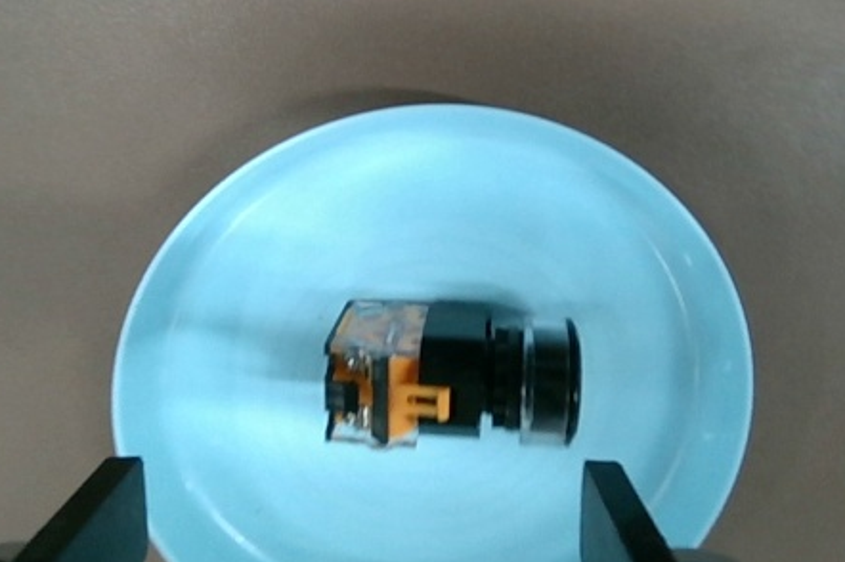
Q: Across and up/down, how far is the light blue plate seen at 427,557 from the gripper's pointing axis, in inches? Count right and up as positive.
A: [+0.6, -2.3]
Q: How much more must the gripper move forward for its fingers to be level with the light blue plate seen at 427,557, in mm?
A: 78
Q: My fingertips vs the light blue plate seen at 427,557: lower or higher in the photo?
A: higher
